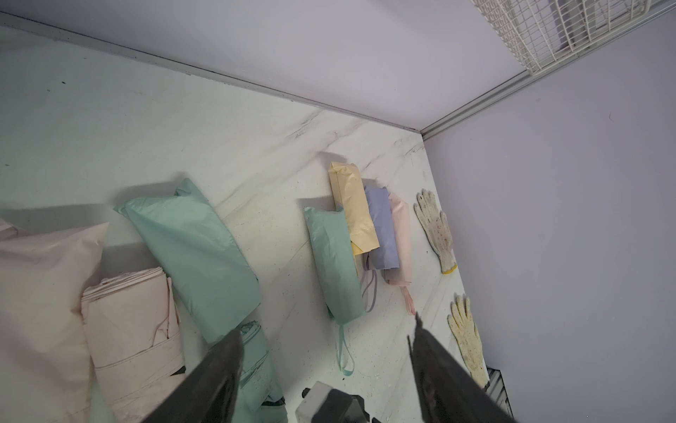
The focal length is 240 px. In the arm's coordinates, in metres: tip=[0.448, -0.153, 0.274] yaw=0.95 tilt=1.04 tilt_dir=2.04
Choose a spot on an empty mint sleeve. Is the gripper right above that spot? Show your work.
Empty mint sleeve: at (190, 256)
Spot straight below the gripper: (203, 325)
Error right in the picture ≈ -0.026 m
Error up in the picture ≈ 0.069 m
Picture right, in the arm's axes = (cos(yaw), sin(yaw)) = (cos(0.95), sin(0.95)) = (0.582, 0.813)
Picture up, in the arm's axes = (-sin(yaw), cos(yaw)) = (-0.813, 0.582)
Move = error right · picture right + error up · picture up = -0.026 · (0.582, 0.813) + 0.069 · (-0.813, 0.582) = (-0.071, 0.019) m
Goal = tip + move = (0.448, -0.153) + (-0.071, 0.019) = (0.377, -0.134) m
Distance to move = √((-0.071)² + 0.019²) = 0.073 m
Lined up (within 0.02 m)? 0.073 ≥ 0.02, so no
